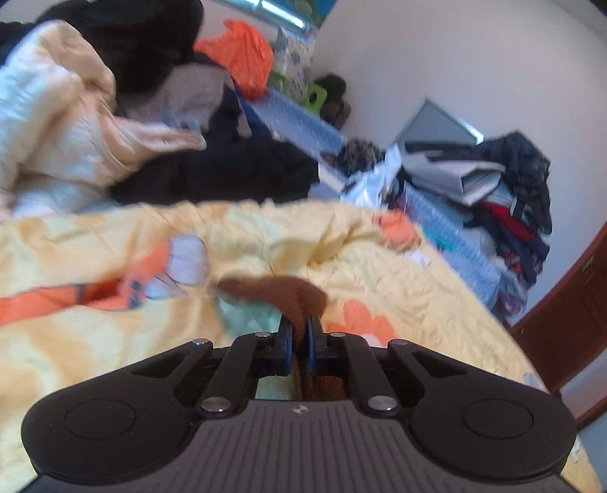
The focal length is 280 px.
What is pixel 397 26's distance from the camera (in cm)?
182.1

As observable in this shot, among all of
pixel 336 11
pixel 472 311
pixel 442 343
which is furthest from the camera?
pixel 336 11

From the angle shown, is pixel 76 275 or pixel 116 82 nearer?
pixel 76 275

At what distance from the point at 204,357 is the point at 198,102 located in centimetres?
47.8

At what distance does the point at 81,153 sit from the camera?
196mm

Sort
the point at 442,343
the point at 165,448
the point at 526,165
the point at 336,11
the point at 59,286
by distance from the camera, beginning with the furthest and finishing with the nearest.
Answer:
the point at 336,11, the point at 526,165, the point at 442,343, the point at 59,286, the point at 165,448

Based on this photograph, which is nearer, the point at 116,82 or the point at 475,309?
the point at 116,82

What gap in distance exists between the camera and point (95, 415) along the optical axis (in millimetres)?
44

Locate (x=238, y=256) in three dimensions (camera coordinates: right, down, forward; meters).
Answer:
(-0.048, 0.004, 0.224)

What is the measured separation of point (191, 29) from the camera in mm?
376

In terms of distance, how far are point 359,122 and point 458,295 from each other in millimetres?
2316

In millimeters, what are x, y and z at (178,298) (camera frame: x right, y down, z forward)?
(-78, 30, 169)

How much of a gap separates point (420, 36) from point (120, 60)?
8.200 ft

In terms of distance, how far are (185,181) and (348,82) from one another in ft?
8.456

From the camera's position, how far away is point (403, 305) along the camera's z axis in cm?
29.7

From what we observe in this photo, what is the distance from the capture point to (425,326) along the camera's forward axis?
0.953 ft

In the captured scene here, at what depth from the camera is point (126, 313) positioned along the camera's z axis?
14.3 centimetres

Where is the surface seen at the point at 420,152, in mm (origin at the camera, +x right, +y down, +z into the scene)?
(850, -693, 1771)

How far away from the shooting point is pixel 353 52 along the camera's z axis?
7.095 ft

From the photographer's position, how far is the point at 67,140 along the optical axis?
0.180 m

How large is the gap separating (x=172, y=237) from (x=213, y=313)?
2.63 inches

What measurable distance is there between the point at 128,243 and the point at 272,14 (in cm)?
208.2

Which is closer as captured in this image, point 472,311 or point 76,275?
point 76,275
